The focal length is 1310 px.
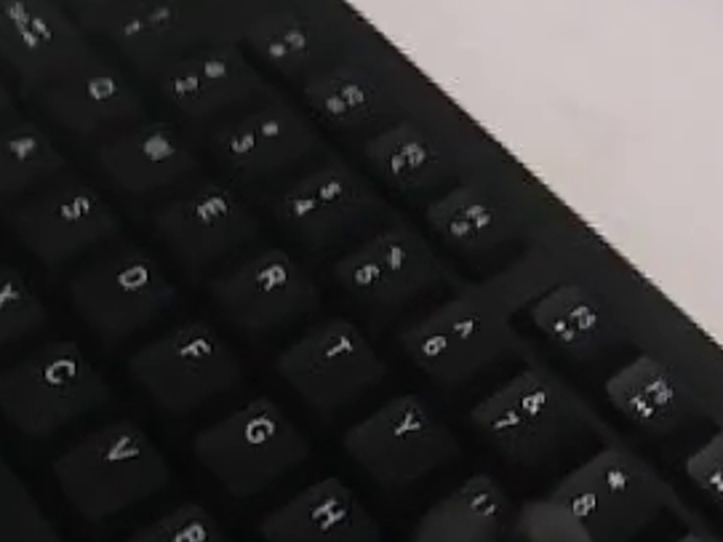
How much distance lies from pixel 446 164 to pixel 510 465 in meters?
0.07

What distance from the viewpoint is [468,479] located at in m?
0.21

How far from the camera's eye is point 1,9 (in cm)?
27.3

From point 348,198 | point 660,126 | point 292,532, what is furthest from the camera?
point 660,126

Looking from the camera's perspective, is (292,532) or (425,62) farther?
(425,62)

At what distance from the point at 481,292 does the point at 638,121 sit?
0.252ft

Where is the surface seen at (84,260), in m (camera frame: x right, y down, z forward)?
(-0.048, -0.002, 0.235)

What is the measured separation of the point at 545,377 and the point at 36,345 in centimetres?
8.5

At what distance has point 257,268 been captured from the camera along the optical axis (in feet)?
0.76

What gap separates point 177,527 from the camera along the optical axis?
0.669 feet

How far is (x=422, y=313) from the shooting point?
0.750ft

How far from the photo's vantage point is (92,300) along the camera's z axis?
0.23 m

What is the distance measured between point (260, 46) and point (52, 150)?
1.82 inches

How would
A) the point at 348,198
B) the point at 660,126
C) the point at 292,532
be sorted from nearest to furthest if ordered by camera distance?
the point at 292,532 < the point at 348,198 < the point at 660,126

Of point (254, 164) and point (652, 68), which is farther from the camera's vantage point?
point (652, 68)

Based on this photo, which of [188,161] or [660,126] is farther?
[660,126]

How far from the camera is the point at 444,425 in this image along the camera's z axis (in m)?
0.21

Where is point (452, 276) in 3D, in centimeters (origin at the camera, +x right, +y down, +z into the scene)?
(1.6, 0.1, 23.6)

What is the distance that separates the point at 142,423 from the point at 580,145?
0.12m

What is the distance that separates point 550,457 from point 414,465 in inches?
0.87

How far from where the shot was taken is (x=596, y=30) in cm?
30.5

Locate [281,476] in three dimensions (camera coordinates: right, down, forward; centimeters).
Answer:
(-1.3, 3.2, 20.9)

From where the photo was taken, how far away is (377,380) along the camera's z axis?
21.9cm
